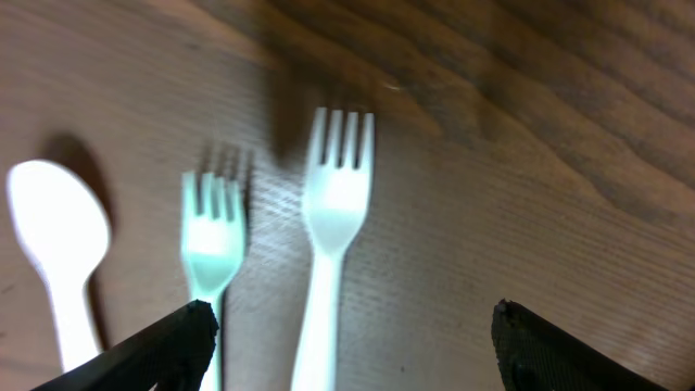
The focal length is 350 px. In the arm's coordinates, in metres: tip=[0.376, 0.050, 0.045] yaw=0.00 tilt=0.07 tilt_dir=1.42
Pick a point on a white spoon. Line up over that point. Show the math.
White spoon: pixel (59, 216)
Where the gripper would land: (347, 230)
Error right in the image ≈ -0.115 m
Error up in the image ≈ 0.006 m
Image right, in the arm's axes = (cos(yaw), sin(yaw)) = (cos(0.00), sin(0.00)) = (1.000, 0.000)
Image up, in the arm's axes = (-sin(yaw), cos(yaw)) = (0.000, 1.000)
Move = error right · image right + error up · image up = -0.115 · (1.000, 0.000) + 0.006 · (0.000, 1.000) = (-0.115, 0.006) m
Target = tip + move = (0.376, 0.050) + (-0.115, 0.006) = (0.261, 0.056) m
Length of the move = √((-0.115)² + 0.006²) = 0.115 m
Lined up before moving (within 0.02 m)? 0.115 ≥ 0.02, so no
